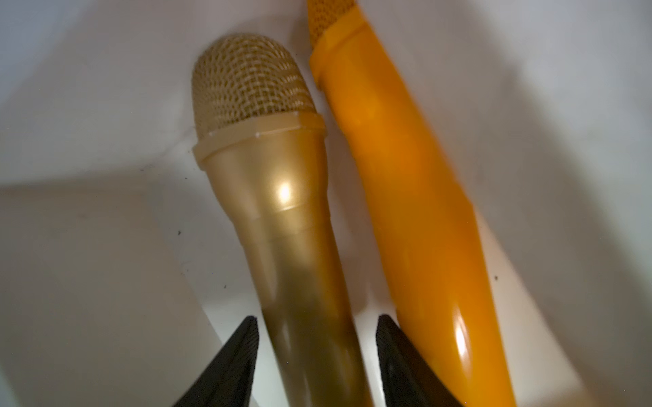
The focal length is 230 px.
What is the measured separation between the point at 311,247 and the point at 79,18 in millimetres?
81

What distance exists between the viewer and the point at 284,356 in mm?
77

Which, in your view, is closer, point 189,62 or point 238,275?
point 189,62

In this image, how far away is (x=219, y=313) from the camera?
0.394ft

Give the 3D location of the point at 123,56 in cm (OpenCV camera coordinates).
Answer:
(-5.7, -3.9, 6.6)

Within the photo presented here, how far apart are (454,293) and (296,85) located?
0.262ft

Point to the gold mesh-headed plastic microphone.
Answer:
(283,196)

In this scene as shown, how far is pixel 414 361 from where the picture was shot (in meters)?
0.07

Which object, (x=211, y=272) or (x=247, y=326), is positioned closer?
(x=247, y=326)

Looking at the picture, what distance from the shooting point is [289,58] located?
0.265ft

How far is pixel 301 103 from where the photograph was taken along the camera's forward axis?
0.248ft

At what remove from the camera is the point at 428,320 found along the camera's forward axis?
0.239 ft

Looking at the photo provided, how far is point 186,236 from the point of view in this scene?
12.1 cm

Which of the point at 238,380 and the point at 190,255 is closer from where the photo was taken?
the point at 238,380

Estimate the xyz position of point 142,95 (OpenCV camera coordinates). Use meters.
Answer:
(-0.062, -0.034, 0.080)

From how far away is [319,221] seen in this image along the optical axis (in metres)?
0.08

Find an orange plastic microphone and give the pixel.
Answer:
(416, 211)

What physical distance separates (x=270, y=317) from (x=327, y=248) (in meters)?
0.03

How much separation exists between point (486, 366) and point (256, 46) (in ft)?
0.40
